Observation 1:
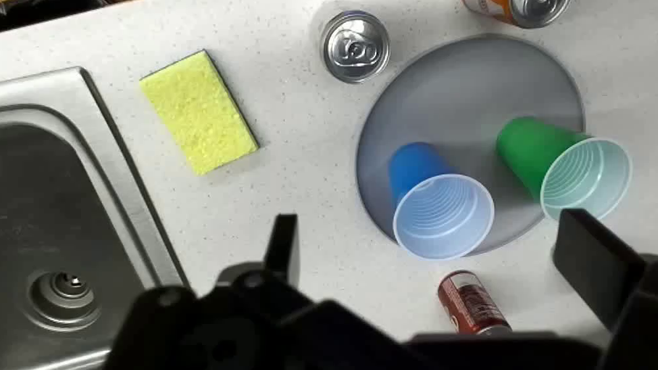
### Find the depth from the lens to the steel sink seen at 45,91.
Approximately 459 mm.

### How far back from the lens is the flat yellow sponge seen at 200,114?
Maybe 469 mm.

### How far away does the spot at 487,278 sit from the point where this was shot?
That's 629 mm.

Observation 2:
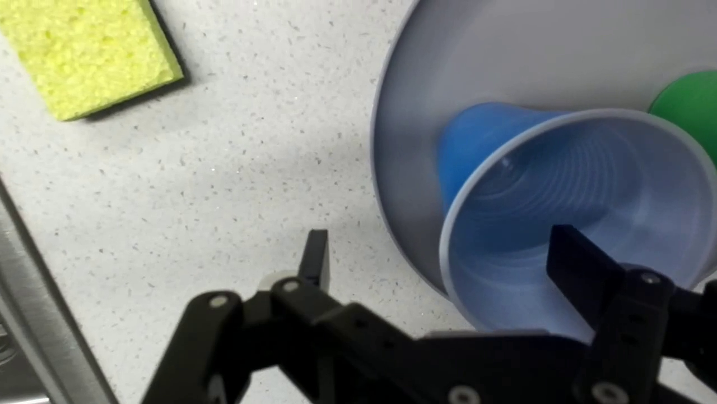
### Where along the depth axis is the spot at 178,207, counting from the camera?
Maybe 257 mm.

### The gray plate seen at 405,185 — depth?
Looks like 256 mm.

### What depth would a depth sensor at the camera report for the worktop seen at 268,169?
It's 251 mm away.

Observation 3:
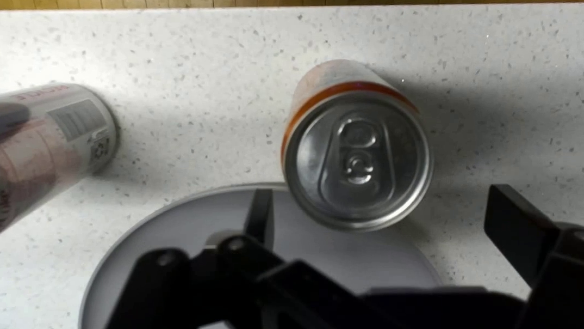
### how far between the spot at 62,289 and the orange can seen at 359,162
It's about 258 mm.

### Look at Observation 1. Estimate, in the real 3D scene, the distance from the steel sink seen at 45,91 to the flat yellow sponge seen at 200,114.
roughly 145 mm

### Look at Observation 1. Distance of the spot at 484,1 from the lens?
424 mm or so.

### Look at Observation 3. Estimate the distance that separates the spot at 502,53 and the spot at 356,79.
Roughly 129 mm.

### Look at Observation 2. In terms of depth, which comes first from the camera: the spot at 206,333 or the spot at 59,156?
That would be the spot at 206,333.

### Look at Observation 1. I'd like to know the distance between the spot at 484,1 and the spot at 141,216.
Looks like 407 mm.

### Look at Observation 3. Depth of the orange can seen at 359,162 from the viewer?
Approximately 144 mm.

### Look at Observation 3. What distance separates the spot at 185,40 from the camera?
Maybe 234 mm.

